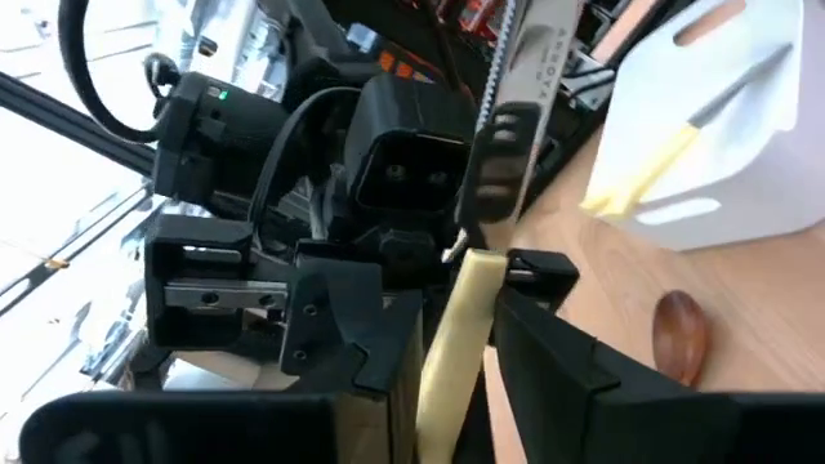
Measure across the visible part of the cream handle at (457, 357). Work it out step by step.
Real span: about 1.4 cm
Edges: (429, 349), (481, 365)
Apparent span = sqrt((481 - 429)^2 + (365 - 349)^2) = 54 px
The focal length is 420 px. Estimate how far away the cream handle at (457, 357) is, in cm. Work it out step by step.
Distance = focal length * real span / apparent span = 420 * 1.4 / 54 = 10.9 cm
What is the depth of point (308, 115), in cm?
22.0
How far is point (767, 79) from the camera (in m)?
0.342
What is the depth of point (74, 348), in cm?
439.5
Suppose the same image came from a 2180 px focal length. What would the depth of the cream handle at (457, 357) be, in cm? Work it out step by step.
Distance = focal length * real span / apparent span = 2180 * 1.4 / 54 = 56.5 cm
